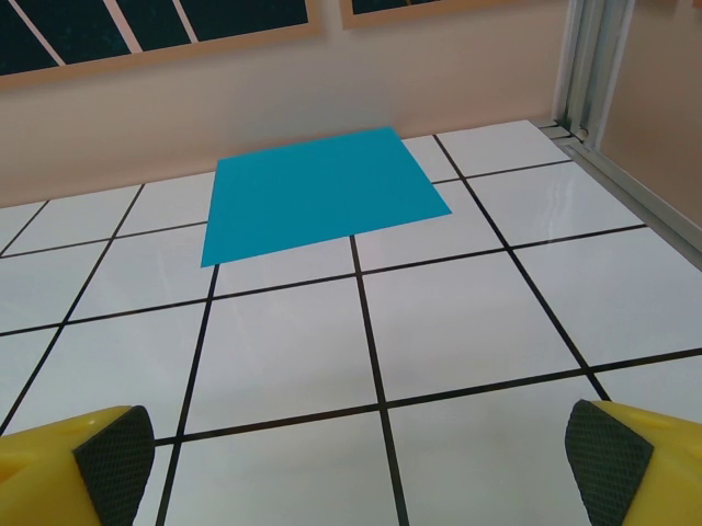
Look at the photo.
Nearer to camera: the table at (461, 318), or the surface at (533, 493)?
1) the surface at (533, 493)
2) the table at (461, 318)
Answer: 1
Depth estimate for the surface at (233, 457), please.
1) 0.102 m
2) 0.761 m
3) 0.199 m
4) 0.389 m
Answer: 3
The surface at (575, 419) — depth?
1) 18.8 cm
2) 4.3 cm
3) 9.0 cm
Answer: 3
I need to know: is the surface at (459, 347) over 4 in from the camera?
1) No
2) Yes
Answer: 2
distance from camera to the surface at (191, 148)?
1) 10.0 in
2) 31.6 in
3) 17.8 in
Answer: 3
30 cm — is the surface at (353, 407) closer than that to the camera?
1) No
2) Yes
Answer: 2
